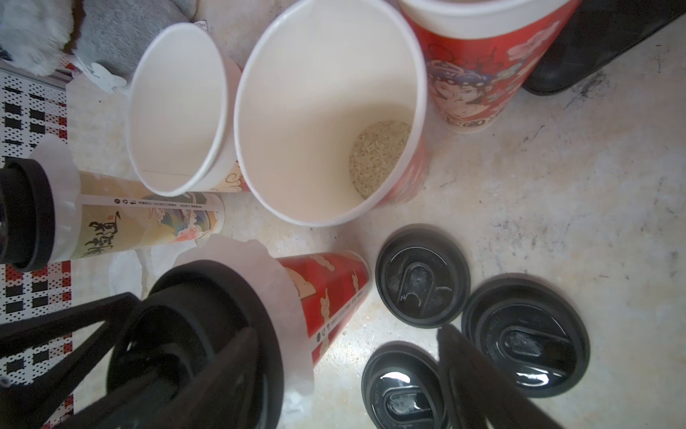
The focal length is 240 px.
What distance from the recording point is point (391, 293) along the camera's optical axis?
234 millimetres

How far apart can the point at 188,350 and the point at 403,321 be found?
7.47 inches

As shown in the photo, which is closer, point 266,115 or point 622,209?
point 266,115

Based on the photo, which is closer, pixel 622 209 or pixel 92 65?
pixel 622 209

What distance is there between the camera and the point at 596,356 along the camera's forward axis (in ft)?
0.617

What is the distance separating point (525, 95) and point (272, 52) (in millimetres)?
216

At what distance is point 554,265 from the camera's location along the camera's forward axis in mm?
199

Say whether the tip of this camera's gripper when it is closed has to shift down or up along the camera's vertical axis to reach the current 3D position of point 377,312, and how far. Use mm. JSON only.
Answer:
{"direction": "down", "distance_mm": 51}

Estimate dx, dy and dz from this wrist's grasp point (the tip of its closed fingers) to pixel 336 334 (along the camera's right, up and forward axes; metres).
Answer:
(-0.007, -0.030, 0.072)

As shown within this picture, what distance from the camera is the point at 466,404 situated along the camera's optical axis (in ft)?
0.265

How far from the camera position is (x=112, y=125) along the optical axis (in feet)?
1.581

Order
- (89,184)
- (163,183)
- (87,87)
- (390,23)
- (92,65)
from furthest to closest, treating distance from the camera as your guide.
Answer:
(87,87), (92,65), (89,184), (163,183), (390,23)

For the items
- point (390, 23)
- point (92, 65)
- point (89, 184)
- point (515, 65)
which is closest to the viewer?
point (390, 23)

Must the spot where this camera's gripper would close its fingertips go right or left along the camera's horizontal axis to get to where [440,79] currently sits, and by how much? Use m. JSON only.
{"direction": "right", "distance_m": 0.052}

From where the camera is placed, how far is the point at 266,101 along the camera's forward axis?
4.81 inches

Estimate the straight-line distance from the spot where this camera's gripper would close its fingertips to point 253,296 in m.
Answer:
0.044

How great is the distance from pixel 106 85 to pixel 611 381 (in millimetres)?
630

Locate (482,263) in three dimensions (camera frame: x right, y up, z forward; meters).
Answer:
(0.126, -0.045, 0.220)

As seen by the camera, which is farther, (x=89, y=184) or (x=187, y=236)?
(x=187, y=236)

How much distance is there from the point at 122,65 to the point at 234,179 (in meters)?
0.335

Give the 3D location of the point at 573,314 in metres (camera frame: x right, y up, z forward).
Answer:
(0.177, -0.075, 0.186)

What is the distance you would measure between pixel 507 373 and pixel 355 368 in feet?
0.478

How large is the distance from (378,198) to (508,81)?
104 millimetres

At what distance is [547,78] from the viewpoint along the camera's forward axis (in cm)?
18.3

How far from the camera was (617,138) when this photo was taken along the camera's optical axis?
0.609 feet

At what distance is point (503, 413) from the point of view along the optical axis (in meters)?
0.064

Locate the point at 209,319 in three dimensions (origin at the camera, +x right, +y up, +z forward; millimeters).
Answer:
(-54, -40, 95)
